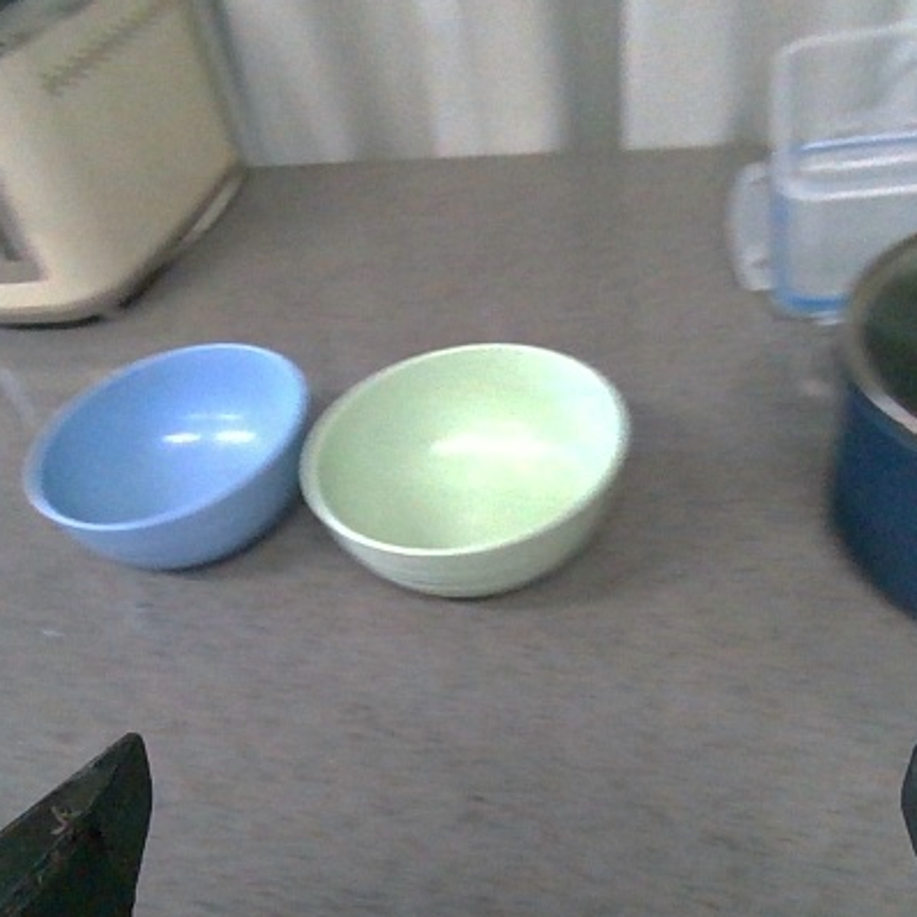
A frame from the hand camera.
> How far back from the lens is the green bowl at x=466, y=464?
42.3 centimeters.
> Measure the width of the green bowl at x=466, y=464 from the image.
12.8 centimeters.
